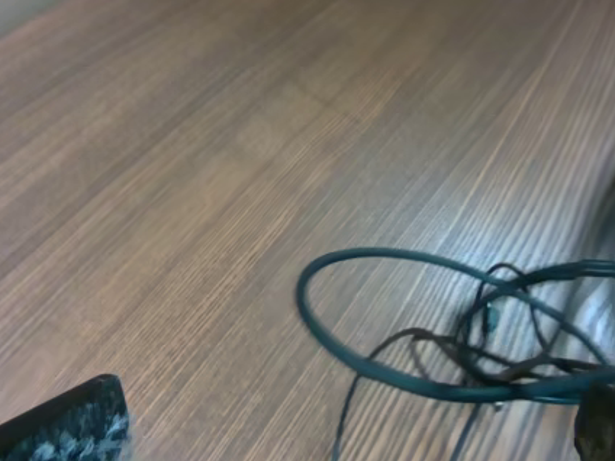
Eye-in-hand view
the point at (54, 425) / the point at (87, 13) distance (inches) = 23.3
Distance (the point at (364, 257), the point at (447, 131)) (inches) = 6.8
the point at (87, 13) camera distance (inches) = 22.0
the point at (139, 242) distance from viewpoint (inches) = 15.9
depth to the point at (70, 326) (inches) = 14.4
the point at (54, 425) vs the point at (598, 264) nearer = point at (54, 425)
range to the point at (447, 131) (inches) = 18.4
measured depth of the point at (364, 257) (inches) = 15.5
